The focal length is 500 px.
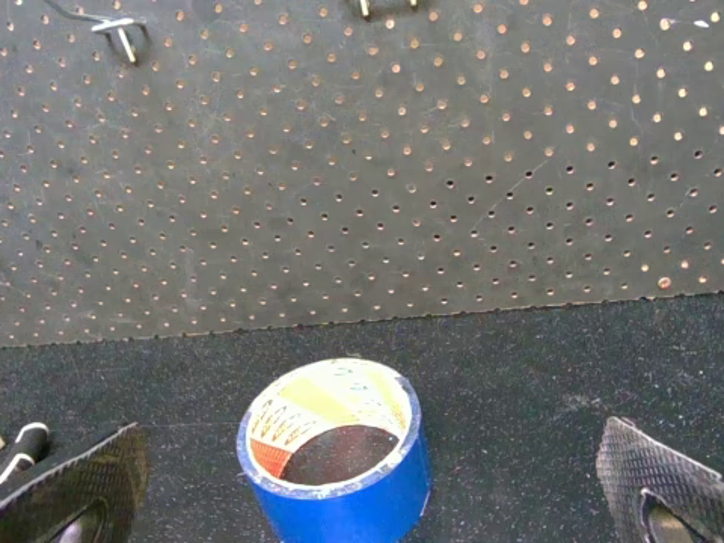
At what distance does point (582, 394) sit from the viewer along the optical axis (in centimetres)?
28.9

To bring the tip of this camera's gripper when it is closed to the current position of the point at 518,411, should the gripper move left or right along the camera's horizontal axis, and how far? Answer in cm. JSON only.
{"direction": "right", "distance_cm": 9.0}

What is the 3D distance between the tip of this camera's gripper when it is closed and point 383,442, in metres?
0.201

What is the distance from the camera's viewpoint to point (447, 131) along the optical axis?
0.315 metres

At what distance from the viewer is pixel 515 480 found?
0.250 m

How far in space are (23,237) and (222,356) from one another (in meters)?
0.188

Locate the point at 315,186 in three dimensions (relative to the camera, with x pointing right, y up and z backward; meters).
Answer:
(-0.032, 0.059, -0.345)

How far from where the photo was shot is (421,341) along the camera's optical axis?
35.8cm

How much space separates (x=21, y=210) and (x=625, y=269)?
0.453 meters

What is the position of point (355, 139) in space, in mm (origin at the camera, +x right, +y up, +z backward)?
(-4, 87, -326)

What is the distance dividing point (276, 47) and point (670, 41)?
23.0 centimetres

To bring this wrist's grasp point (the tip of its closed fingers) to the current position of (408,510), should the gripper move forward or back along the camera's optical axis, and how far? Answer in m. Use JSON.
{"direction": "forward", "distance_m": 0.135}

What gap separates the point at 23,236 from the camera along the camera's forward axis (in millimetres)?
398

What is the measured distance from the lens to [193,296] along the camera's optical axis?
403 millimetres

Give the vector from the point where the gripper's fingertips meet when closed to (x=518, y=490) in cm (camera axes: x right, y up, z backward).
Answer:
(7.6, -7.9, -14.6)

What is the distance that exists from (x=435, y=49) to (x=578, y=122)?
0.326ft

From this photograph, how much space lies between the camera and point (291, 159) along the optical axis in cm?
33.8

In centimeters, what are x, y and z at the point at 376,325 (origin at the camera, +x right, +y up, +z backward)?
(1.2, -4.2, -38.6)

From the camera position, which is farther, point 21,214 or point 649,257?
point 21,214

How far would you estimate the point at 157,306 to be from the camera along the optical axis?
1.354ft

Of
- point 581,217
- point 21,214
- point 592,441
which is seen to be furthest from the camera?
point 21,214

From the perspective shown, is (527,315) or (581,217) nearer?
(581,217)

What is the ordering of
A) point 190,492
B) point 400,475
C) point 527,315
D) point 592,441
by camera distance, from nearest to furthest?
1. point 400,475
2. point 592,441
3. point 190,492
4. point 527,315

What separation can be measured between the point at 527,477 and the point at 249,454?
0.463ft

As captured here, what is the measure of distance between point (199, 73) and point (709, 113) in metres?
0.315

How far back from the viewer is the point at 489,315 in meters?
0.369

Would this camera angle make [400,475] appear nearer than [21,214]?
Yes
